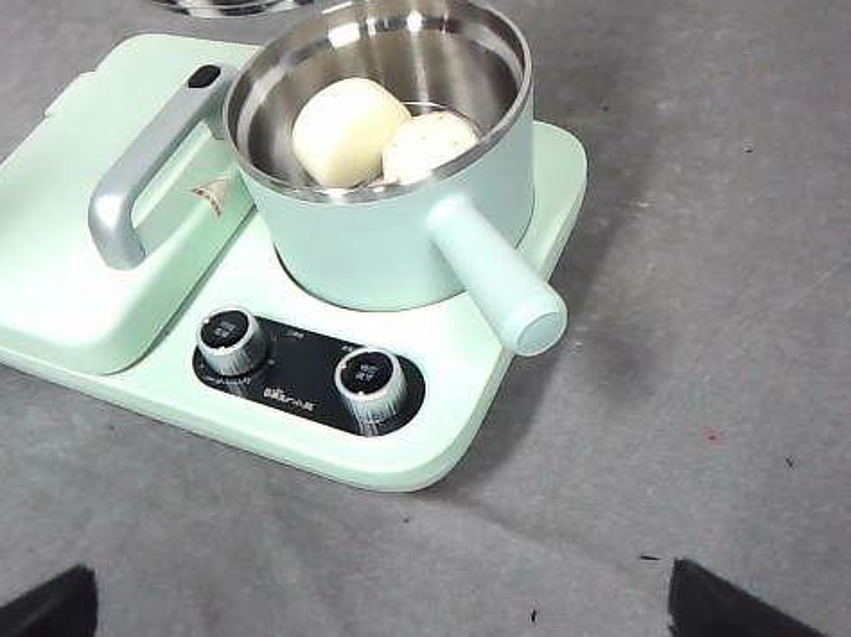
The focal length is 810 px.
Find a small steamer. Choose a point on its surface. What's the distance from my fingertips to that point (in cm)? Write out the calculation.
Where the fingertips would meet: pixel (388, 590), depth ~ 12.3 cm
Small steamer: pixel (386, 237), depth ~ 38.8 cm
Forward = object depth - fingertip depth = 38.8 - 12.3 = 26.5 cm
Right of the fingertips ~ 0.1 cm
Down from the fingertips ~ -10.6 cm
Total distance = sqrt(forward**2 + right**2 + down**2) = sqrt(26.5**2 + 0.1**2 + (-10.6)**2) = 28.5 cm
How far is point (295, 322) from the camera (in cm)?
44.5
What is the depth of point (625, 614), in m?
0.378
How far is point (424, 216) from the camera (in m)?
0.379
